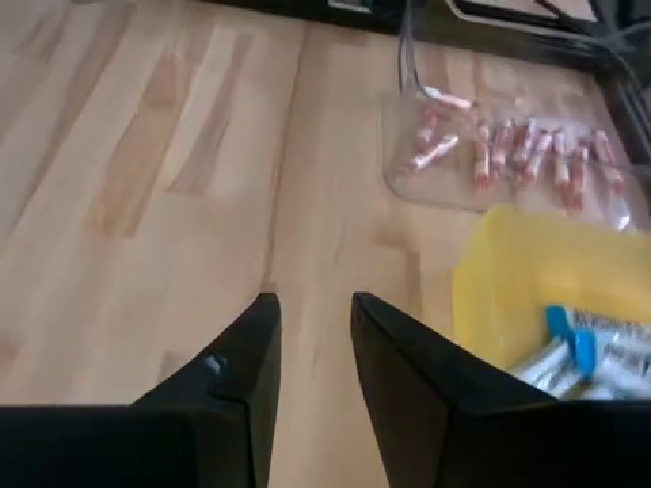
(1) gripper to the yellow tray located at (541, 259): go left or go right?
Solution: right
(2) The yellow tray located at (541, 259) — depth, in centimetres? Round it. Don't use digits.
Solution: thirty-two centimetres
